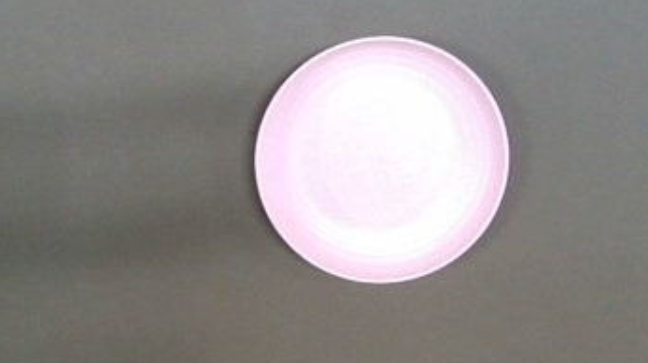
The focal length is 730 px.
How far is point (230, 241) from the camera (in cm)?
60.5
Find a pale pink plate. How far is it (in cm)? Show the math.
Position in the image: (381, 158)
Edges: (255, 159), (509, 159)
Apparent size = 509 - 255 = 254 px
True size ≈ 19.8 cm
Distance = focal length × true size / apparent size = 730 × 19.8 / 254 = 56.9 cm
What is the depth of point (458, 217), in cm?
58.6
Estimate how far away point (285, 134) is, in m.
0.572
